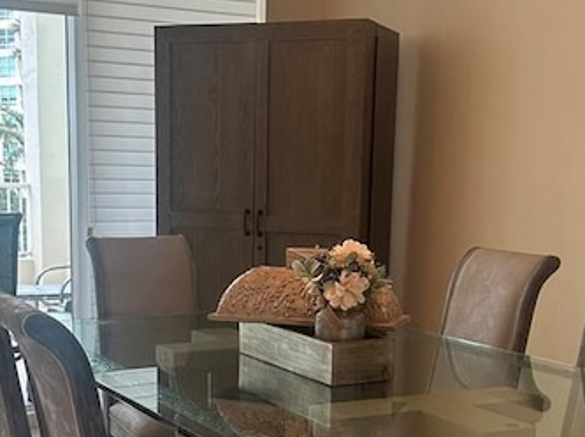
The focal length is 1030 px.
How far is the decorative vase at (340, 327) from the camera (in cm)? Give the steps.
Edges: (313, 325), (366, 325)
True size ≈ 13.3 cm
Size in the image = 366 − 313 = 53 px
Distance from the camera = focal length × true size / size in the image = 1030 × 13.3 / 53 = 258.5 cm
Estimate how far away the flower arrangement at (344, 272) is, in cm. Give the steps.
Edges: (305, 287), (383, 267)
True size ≈ 20.3 cm
Size in the image = √((383 − 305)² + (287 − 267)²) = 81 px
Distance from the camera = focal length × true size / size in the image = 1030 × 20.3 / 81 = 258.1 cm
